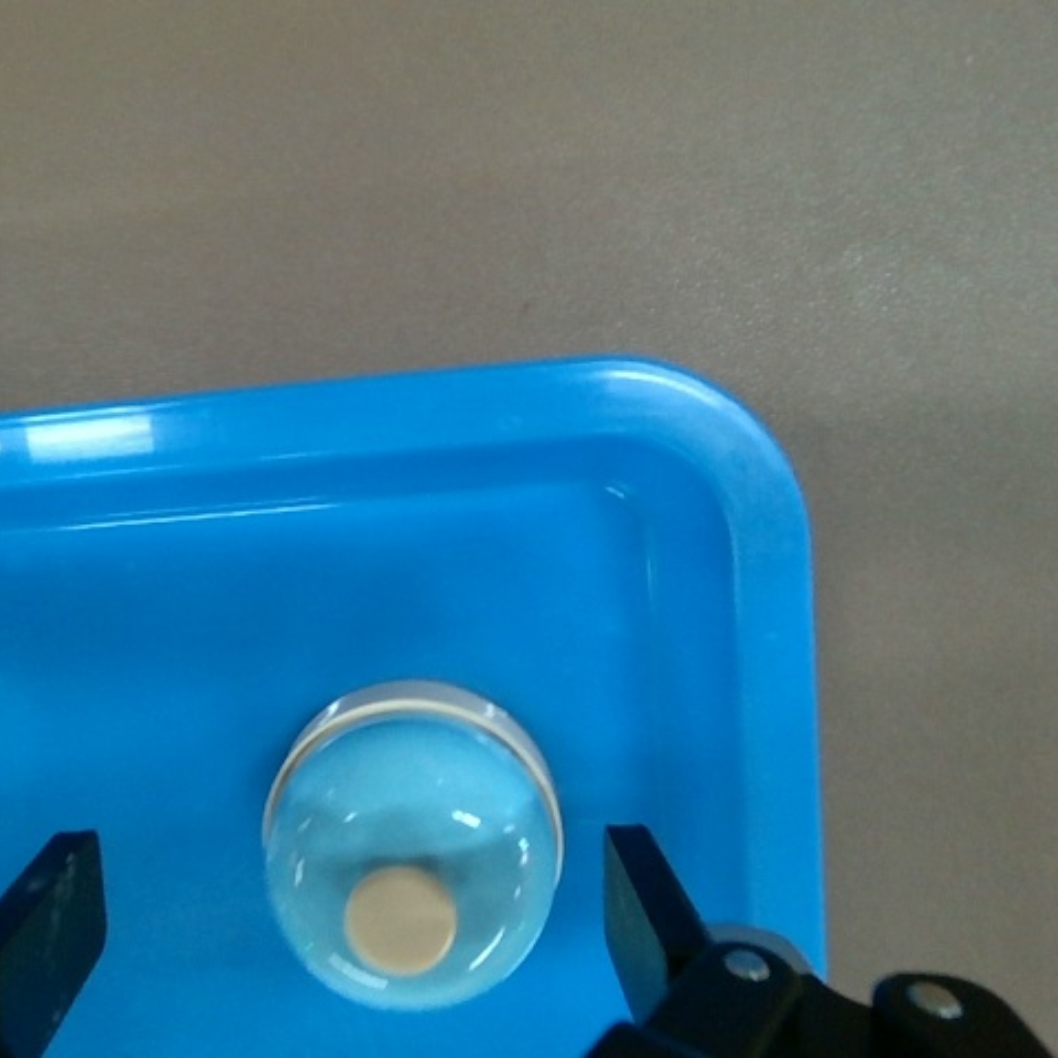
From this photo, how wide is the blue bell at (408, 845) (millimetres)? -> approximately 60 millimetres
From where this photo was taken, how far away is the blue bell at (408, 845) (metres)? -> approximately 0.155 metres
